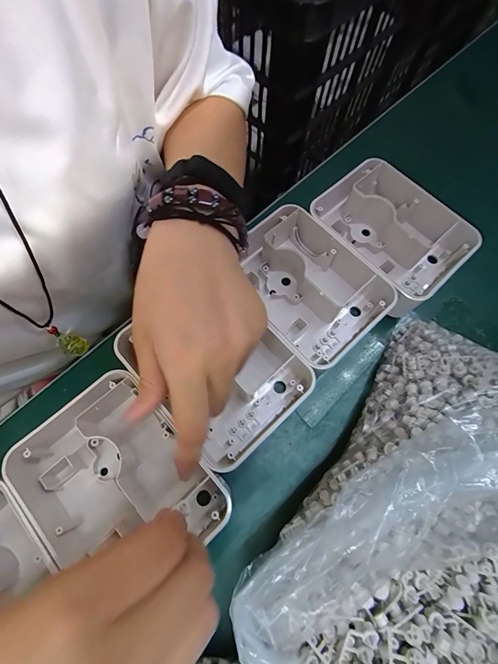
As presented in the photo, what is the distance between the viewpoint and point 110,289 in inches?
9.67

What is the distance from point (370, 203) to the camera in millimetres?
289

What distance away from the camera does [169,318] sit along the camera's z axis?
0.539 ft

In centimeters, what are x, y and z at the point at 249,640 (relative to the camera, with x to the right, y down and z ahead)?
(0.0, 14.4, 14.9)

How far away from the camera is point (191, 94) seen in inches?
9.18

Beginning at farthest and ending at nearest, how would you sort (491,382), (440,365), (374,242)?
1. (374,242)
2. (440,365)
3. (491,382)

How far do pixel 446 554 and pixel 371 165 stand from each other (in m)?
0.300

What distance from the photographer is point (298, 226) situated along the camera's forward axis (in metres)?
0.294

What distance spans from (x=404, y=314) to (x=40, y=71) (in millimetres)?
287

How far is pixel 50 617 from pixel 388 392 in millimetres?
212

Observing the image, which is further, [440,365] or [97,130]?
[440,365]

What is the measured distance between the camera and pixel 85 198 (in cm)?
18.1

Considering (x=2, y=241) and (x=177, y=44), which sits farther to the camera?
(x=177, y=44)

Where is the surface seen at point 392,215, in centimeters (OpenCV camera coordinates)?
(12.5, -10.1, 27.8)

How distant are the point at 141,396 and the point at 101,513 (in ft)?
0.359

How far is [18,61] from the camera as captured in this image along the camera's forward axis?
0.133 meters

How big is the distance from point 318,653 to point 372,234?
31.0 cm

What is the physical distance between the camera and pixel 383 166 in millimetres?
293

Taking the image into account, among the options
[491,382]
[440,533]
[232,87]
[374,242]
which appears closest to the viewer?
[440,533]

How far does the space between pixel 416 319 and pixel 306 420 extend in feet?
0.440

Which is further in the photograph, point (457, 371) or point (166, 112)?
point (166, 112)

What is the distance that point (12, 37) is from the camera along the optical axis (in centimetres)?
12.9

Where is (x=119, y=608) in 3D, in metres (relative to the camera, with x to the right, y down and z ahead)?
(-0.046, 0.099, 0.114)
